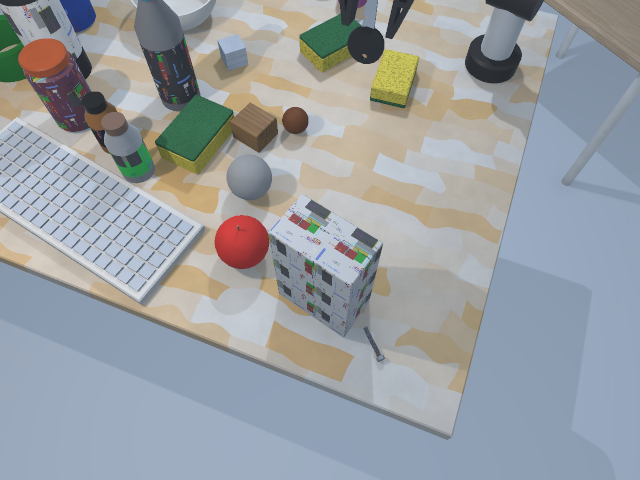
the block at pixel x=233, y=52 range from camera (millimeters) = 815
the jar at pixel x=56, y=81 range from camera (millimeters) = 690
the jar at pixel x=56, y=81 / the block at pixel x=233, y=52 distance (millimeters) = 265
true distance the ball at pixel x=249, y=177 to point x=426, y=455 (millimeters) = 835
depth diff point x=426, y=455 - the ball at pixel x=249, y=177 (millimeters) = 501
